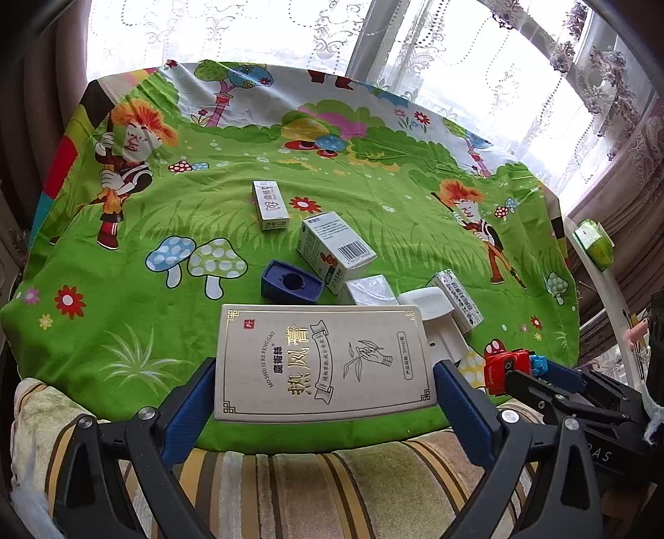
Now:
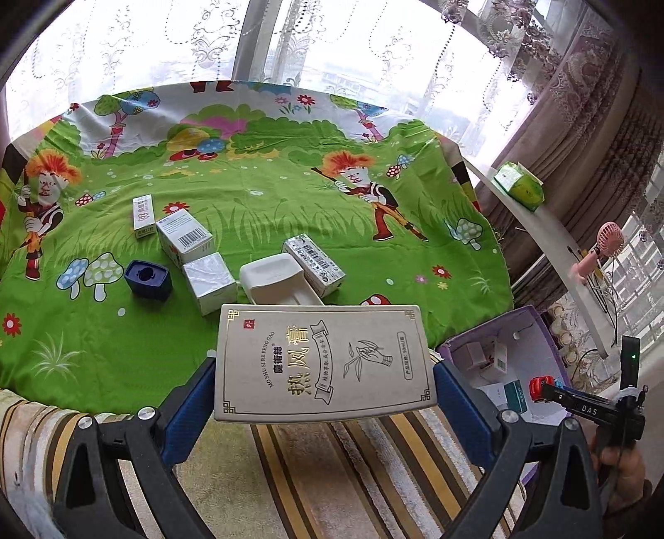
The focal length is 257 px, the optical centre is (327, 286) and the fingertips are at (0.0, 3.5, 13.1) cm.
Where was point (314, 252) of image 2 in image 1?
[460, 291]
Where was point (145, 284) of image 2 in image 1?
[294, 295]
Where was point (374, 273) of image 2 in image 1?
[492, 317]
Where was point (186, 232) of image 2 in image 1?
[346, 243]
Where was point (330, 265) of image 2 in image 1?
[473, 307]
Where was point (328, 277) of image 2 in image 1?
[473, 319]
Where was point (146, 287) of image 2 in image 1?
[294, 297]
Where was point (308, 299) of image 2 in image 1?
[453, 339]
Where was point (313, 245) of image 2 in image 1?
[458, 283]
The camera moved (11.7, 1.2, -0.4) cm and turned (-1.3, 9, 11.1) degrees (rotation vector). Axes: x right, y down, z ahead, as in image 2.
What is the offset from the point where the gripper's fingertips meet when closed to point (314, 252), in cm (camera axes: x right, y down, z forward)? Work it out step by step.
In image 1: (460, 291)
Lens distortion: too large to triangulate
Estimated depth ≈ 28.1 cm
Right of the camera = (x − centre x) × depth / focal length = (314 − 327) × 28.1 / 257 = -1.4 cm
Down from the camera = (y − centre y) × depth / focal length = (252 − 286) × 28.1 / 257 = -3.7 cm
From the fingertips = (right, down, depth) − fingertips = (-1.4, -3.7, 28.1) − (0.0, 3.5, 13.1) = (-1.4, -7.2, 15.0) cm
Is that point where the fingertips would close? no
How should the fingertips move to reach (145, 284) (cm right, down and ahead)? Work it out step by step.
In image 1: (294, 295)
Lens distortion: too large to triangulate
Estimated depth ≈ 19.9 cm
Right of the camera ≈ -17.2 cm
Down from the camera ≈ -0.2 cm
From the fingertips = (right, down, depth) − fingertips = (-17.2, -0.2, 19.9) − (0.0, 3.5, 13.1) = (-17.2, -3.7, 6.8) cm
Is that point where the fingertips would close? no
